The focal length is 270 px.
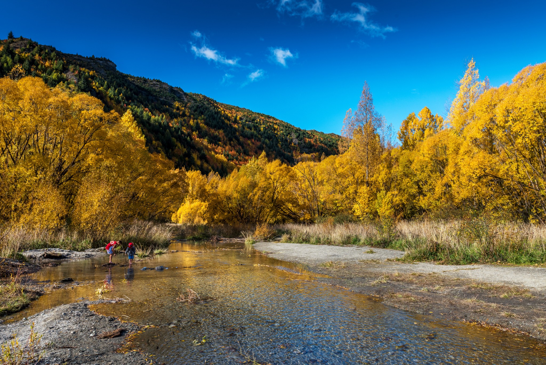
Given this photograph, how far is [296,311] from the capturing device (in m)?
5.20

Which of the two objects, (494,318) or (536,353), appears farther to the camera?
(494,318)

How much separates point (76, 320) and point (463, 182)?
2194cm

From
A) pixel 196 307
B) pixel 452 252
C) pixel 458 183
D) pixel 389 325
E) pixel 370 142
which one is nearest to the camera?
pixel 389 325

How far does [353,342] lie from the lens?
3838 mm

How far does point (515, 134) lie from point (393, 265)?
12.0 metres

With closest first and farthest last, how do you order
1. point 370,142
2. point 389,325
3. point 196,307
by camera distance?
point 389,325 → point 196,307 → point 370,142

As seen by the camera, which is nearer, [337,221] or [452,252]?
[452,252]

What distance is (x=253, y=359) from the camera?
10.7 ft

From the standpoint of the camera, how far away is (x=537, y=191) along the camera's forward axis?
14.9 metres

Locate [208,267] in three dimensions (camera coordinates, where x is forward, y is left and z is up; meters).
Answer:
(10.65, 2.49, -3.28)

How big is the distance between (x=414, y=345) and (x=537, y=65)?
21.0 meters

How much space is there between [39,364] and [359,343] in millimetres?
3754

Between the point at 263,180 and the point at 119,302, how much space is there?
2678cm

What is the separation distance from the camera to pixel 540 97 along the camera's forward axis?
13.6m

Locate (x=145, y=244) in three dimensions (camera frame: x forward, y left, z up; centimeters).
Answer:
(1681, 782, -377)

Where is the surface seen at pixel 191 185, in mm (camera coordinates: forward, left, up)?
(38344, 11323, -483)

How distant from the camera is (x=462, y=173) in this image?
18547 millimetres

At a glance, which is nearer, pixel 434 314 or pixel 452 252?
pixel 434 314

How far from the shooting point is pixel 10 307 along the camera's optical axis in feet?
15.6

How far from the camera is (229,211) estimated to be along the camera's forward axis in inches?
1275

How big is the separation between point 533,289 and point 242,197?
89.0 ft

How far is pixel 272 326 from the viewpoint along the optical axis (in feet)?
14.6
